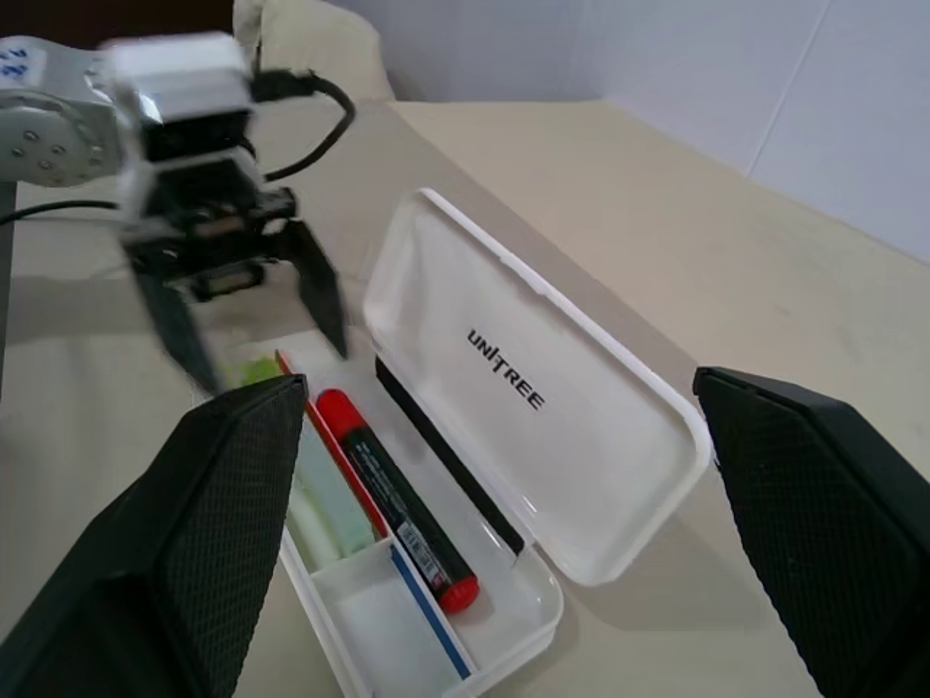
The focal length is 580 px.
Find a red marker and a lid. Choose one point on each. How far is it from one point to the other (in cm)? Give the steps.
Red marker: pixel (443, 570), depth ≈ 22.3 cm
Lid: pixel (573, 435), depth ≈ 22.7 cm
Offset in the image plane ≈ 7.3 cm
Depth offset = 22.7 - 22.3 = 0.4 cm
Straight-line distance = sqrt(offset in the image plane^2 + depth offset^2) = sqrt(7.3^2 + 0.4^2) = 7.3 cm
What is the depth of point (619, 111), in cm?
79.2
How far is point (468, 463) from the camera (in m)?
0.27
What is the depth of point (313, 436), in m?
0.27
